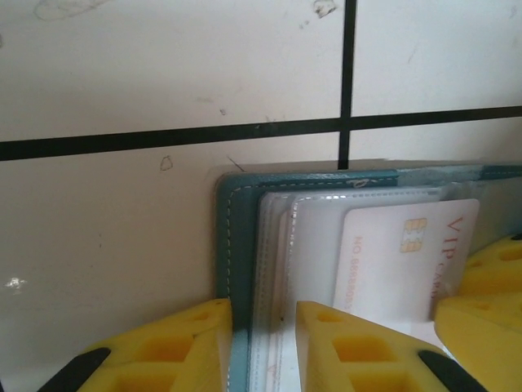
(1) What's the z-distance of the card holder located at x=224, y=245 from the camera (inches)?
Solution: 3.5 in from the camera.
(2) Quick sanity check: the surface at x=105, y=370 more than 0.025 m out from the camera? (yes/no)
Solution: Yes
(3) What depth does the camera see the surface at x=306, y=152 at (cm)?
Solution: About 9.2 cm from the camera.
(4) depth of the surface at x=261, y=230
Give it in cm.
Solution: 8.7 cm from the camera.
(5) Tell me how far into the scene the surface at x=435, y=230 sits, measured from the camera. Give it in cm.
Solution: Around 10.4 cm.
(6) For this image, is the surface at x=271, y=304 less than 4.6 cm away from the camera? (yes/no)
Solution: No
